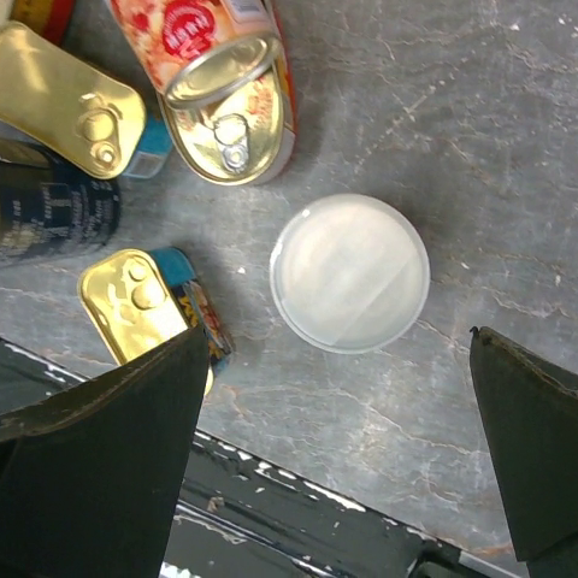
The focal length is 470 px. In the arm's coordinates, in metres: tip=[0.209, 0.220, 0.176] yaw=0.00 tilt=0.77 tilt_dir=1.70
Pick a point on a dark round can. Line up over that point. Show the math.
Dark round can: at (28, 205)
Spot straight below the gripper: (351, 317)
Error right in the image ≈ -0.170 m
Error up in the image ≈ 0.049 m
Image right, in the arm's axes = (cos(yaw), sin(yaw)) = (cos(0.00), sin(0.00)) = (1.000, 0.000)
Image up, in the arm's axes = (-sin(yaw), cos(yaw)) = (0.000, 1.000)
Move = error right · image right + error up · image up = -0.170 · (1.000, 0.000) + 0.049 · (0.000, 1.000) = (-0.170, 0.049) m
Target = tip + move = (0.209, 0.220) + (-0.170, 0.049) = (0.039, 0.269) m
Distance to move = √((-0.170)² + 0.049²) = 0.177 m
Lined up to begin with (within 0.02 m)? 0.177 ≥ 0.02, so no
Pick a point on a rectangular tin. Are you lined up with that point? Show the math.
Rectangular tin: at (69, 105)
Spot straight below the gripper: (351, 317)
Error right in the image ≈ -0.169 m
Error up in the image ≈ 0.107 m
Image right, in the arm's axes = (cos(yaw), sin(yaw)) = (cos(0.00), sin(0.00)) = (1.000, 0.000)
Image up, in the arm's axes = (-sin(yaw), cos(yaw)) = (0.000, 1.000)
Move = error right · image right + error up · image up = -0.169 · (1.000, 0.000) + 0.107 · (0.000, 1.000) = (-0.169, 0.107) m
Target = tip + move = (0.209, 0.220) + (-0.169, 0.107) = (0.040, 0.327) m
Distance to move = √((-0.169)² + 0.107²) = 0.200 m
Lined up (within 0.02 m)? 0.200 ≥ 0.02, so no
